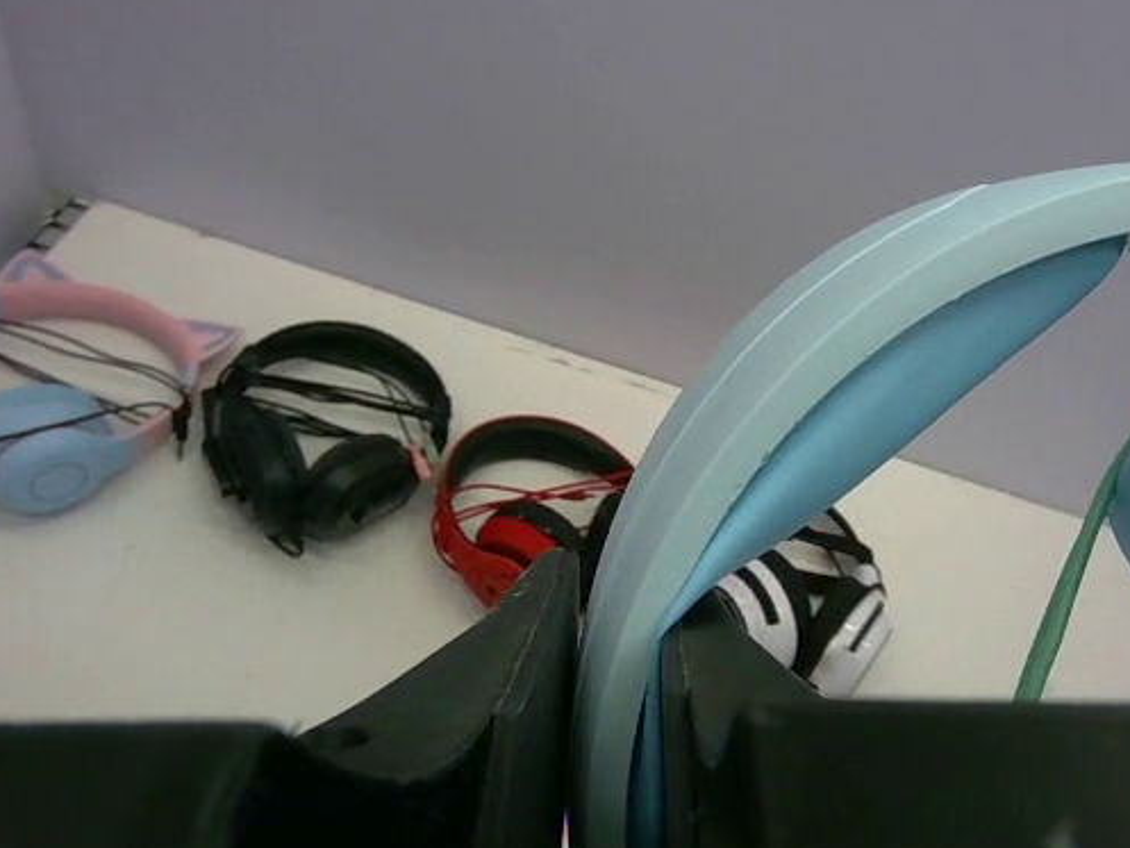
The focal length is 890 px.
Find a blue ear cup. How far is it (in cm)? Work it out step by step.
Position in the image: (46, 471)
Edge pixels: (28, 386), (53, 511)
Apparent span = √((53 - 28)² + (511 - 386)²) = 127 px
True span ≈ 7.9 cm
Depth = focal length · true span / apparent span = 890 · 7.9 / 127 = 55.4 cm
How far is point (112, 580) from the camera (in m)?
0.563
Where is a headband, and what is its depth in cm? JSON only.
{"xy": [960, 278], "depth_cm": 10.0}
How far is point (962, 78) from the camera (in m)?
0.589
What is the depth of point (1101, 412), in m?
0.797
